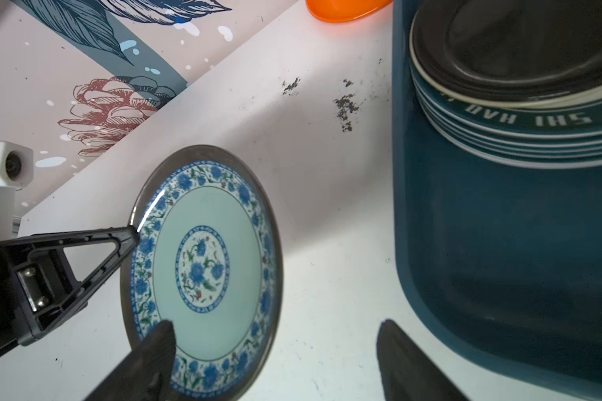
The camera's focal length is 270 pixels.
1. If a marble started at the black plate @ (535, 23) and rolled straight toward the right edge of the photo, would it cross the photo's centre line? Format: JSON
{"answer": "no"}
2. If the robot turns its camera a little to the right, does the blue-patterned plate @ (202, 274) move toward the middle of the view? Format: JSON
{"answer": "no"}
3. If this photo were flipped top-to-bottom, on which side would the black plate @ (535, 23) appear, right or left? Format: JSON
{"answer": "right"}
